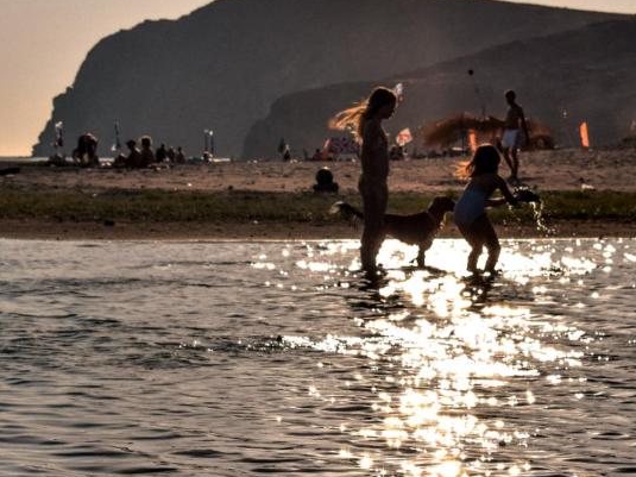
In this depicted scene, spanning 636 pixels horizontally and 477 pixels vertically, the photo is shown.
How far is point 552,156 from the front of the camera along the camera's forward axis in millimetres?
50206

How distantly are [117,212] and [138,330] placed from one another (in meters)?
19.5

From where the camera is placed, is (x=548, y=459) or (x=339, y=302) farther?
(x=339, y=302)

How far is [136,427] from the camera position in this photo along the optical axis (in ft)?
31.6

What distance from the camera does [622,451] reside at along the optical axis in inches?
343

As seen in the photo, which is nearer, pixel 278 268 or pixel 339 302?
pixel 339 302

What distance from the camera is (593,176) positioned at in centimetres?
4270

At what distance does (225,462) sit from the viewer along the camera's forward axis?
334 inches

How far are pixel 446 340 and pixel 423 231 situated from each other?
876 cm

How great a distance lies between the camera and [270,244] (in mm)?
27613

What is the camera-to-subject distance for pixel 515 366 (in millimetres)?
12231

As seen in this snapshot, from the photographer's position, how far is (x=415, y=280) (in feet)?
67.7

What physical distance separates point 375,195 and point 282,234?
8939 millimetres

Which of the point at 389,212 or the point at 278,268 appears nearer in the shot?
the point at 278,268

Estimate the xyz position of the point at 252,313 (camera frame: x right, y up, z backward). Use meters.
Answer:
(-0.73, -0.84, -16.15)

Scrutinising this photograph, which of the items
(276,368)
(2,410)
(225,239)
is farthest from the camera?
(225,239)

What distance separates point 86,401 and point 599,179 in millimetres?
33052

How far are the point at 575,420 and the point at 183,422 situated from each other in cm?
266

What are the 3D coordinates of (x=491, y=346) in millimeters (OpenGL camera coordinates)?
(1608, -1003, -13390)

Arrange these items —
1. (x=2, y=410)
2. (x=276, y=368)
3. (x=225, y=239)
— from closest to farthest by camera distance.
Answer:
(x=2, y=410) → (x=276, y=368) → (x=225, y=239)

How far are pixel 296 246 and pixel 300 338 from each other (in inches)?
510

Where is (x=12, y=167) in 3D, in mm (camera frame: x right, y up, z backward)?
(-11404, 2661, -53971)

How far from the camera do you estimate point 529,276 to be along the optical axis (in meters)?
20.7
